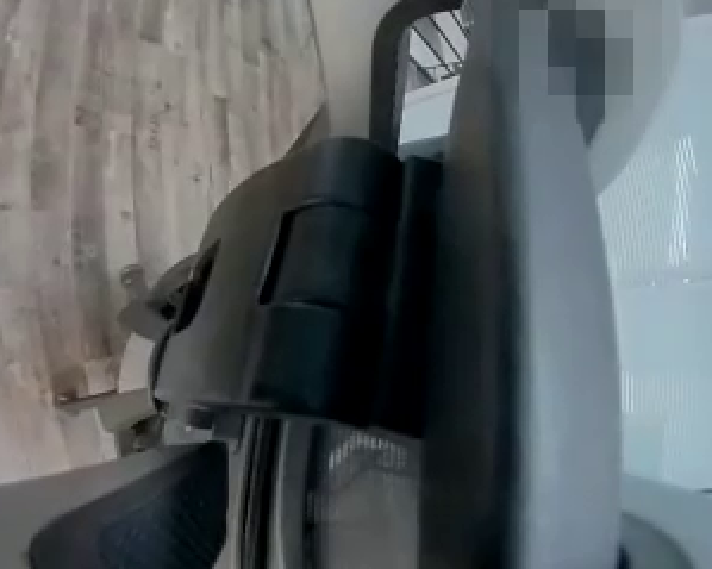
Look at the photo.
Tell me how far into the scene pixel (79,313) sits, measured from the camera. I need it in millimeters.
The camera is 829 mm from pixel (79,313).
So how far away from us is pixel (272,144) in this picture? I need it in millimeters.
Roughly 1503 mm from the viewpoint.
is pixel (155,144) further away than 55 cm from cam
Yes.
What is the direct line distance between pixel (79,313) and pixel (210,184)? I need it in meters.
Straight line: 0.634 m.
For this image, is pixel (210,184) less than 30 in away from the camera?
No.
